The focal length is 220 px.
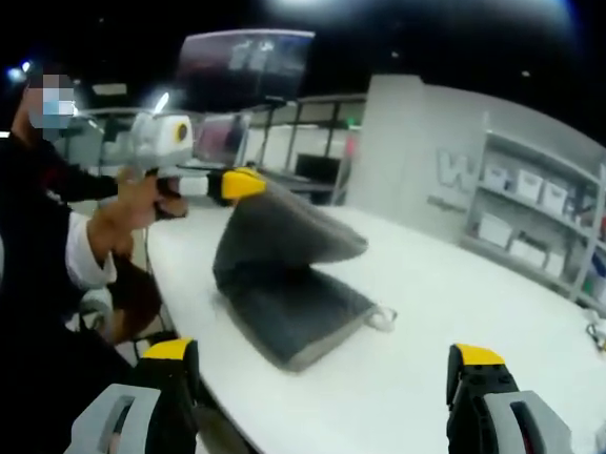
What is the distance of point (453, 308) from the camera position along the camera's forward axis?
369 mm

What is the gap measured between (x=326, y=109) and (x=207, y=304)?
14.515 feet

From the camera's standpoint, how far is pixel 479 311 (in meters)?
0.36

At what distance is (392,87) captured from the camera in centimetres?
257.7

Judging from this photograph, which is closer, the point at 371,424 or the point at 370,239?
the point at 371,424

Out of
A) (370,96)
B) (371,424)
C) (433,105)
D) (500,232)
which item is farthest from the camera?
(370,96)

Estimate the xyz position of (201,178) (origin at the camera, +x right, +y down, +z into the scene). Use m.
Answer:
(-0.112, -0.055, 0.225)

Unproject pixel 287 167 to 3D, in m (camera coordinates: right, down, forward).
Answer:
(-0.332, -1.273, 4.663)

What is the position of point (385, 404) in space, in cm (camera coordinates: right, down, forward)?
(8.2, 17.9, 16.2)

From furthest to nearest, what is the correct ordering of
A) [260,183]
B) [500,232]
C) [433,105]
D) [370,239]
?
1. [433,105]
2. [500,232]
3. [370,239]
4. [260,183]

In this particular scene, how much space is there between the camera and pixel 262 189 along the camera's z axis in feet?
0.80

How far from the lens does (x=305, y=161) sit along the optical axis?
3968mm

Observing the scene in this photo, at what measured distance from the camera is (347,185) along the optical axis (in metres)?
3.19

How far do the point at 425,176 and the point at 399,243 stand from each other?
2251 millimetres

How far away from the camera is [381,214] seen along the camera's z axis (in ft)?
9.77

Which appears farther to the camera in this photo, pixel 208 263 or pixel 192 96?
pixel 192 96

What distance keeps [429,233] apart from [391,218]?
0.57 meters

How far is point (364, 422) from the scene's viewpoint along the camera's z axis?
14.0 cm

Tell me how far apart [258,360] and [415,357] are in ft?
0.66

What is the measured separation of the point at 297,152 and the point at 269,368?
4.59 metres

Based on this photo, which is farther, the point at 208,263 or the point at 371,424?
the point at 208,263

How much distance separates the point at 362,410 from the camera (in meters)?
0.15

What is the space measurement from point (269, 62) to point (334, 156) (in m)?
3.39
